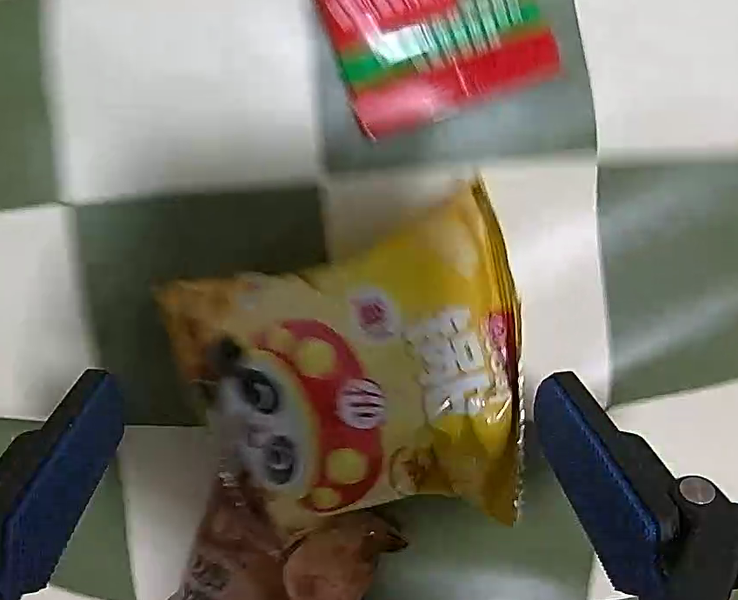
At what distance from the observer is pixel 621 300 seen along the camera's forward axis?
5.74 inches

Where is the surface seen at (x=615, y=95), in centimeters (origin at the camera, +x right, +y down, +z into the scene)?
(7.3, -5.7, 13.7)

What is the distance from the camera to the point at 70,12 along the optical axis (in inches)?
5.08

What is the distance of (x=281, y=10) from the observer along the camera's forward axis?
5.20 inches

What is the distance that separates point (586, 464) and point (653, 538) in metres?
0.029

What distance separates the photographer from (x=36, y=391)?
0.155 m

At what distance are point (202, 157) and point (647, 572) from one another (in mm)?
141

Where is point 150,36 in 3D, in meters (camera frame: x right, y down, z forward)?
(-0.063, -0.075, 0.133)

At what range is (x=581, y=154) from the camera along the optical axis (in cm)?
14.0

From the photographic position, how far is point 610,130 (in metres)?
0.138

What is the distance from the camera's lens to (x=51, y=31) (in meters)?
0.130

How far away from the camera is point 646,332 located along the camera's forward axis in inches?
5.80

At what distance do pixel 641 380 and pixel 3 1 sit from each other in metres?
0.235

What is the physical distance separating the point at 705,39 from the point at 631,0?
0.097ft

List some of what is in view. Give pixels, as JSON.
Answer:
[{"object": "yellow chip bag", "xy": [375, 376]}]
